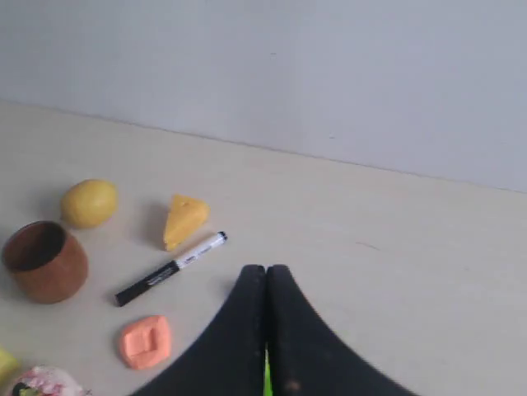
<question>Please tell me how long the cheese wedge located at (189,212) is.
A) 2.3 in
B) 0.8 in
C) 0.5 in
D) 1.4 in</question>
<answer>A</answer>
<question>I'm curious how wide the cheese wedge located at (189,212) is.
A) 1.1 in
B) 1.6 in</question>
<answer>B</answer>
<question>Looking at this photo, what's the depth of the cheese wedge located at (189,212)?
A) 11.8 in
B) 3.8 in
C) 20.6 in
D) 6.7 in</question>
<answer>C</answer>
